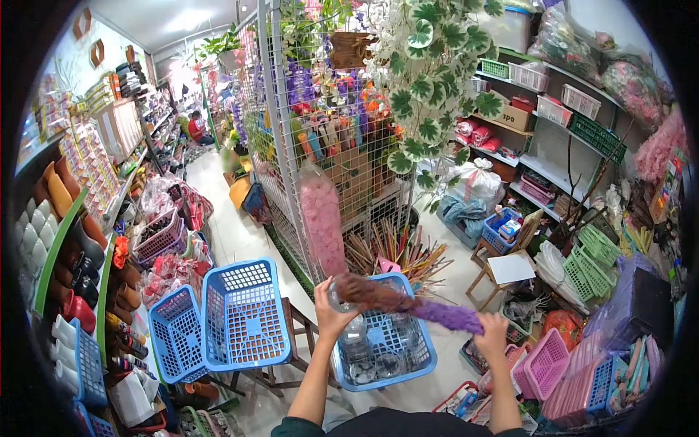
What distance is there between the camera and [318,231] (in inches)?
34.61

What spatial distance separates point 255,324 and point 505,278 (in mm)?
1459

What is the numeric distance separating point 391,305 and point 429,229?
1645mm

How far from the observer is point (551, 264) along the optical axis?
3.426 feet

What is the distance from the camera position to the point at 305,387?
0.361 m

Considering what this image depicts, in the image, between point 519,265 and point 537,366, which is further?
point 519,265

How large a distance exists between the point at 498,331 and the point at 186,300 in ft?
4.139

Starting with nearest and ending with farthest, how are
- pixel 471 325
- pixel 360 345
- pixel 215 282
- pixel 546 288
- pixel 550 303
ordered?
pixel 471 325 < pixel 360 345 < pixel 215 282 < pixel 550 303 < pixel 546 288

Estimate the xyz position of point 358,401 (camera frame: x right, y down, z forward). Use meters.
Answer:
(0.022, 1.150, 1.031)

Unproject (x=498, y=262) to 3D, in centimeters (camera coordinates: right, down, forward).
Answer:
(96.9, 31.0, 126.0)

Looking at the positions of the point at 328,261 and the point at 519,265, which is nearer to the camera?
the point at 328,261

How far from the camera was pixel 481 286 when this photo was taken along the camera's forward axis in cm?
162.1

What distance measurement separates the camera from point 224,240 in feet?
6.613

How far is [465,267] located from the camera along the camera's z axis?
5.744 ft

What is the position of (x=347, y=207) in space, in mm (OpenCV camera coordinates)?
(-38, -43, 1134)

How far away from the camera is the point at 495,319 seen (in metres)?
0.408

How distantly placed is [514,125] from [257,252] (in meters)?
2.704

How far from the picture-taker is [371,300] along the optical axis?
0.447 meters

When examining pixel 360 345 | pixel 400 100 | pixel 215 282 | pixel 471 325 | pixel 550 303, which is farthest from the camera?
pixel 550 303

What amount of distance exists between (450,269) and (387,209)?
89.8cm

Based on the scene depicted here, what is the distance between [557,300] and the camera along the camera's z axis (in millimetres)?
1002

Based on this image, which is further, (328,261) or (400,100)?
(328,261)

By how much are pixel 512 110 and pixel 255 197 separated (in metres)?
2.389
